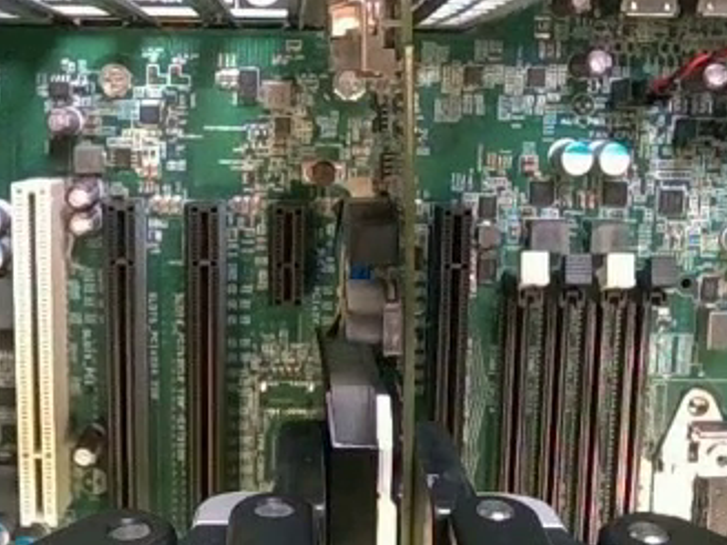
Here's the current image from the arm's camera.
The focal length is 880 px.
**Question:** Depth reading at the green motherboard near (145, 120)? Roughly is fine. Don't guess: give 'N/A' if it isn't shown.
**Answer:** 0.21 metres

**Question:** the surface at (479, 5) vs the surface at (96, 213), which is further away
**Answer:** The surface at (96, 213)

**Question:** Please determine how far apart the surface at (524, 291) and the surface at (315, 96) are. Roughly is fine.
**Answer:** 0.07 metres

